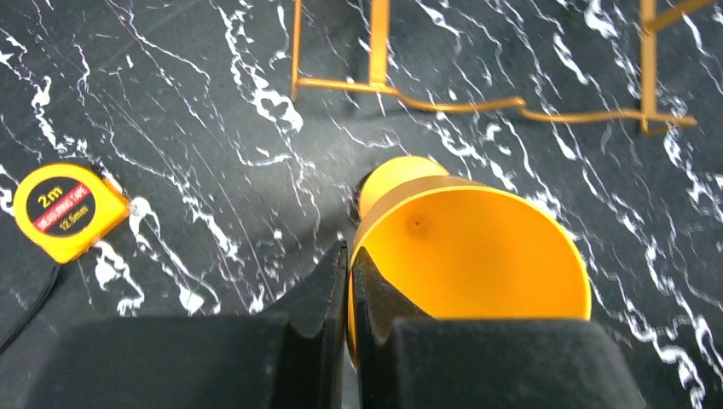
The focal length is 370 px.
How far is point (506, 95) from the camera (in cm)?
32.9
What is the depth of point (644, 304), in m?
0.36
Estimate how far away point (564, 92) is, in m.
0.34
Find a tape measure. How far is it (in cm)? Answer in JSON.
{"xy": [68, 204], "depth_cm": 24.0}
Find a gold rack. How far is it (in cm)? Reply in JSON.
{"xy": [654, 21], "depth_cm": 29.5}
